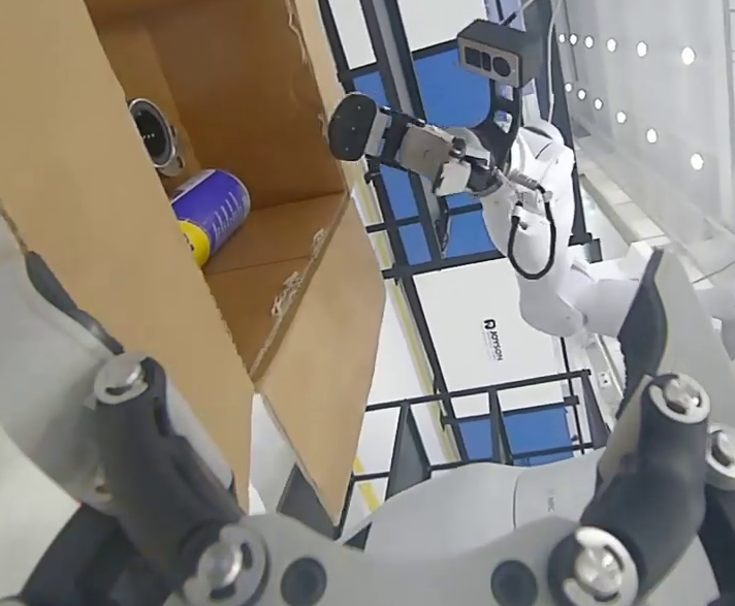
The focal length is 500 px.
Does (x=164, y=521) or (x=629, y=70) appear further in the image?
(x=629, y=70)

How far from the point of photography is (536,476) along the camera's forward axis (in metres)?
0.550

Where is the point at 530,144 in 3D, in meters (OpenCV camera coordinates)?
(0.168, -0.163, 0.485)

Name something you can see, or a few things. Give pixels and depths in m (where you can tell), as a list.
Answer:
- can [209,201]: 0.436 m
- box [193,74]: 0.479 m
- cylinder [154,135]

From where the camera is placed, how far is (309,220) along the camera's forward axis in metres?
0.481

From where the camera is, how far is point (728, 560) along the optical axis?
0.074m

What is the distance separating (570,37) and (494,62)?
655.4cm

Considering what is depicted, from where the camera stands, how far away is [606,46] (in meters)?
5.495

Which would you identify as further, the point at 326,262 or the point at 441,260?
the point at 441,260

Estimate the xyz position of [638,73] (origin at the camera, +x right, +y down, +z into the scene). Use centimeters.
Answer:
(319.5, -267.8, 524.3)

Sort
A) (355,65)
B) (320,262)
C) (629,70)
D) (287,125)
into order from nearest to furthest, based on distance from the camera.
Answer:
(320,262) → (287,125) → (355,65) → (629,70)

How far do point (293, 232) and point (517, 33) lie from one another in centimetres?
26.3

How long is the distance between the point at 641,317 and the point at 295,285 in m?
0.298

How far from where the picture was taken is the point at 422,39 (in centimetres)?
284.6

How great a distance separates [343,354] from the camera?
0.412 metres

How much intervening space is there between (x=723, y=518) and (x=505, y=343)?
378.5cm

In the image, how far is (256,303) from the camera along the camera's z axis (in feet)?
1.225

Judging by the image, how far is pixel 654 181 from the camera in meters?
5.565
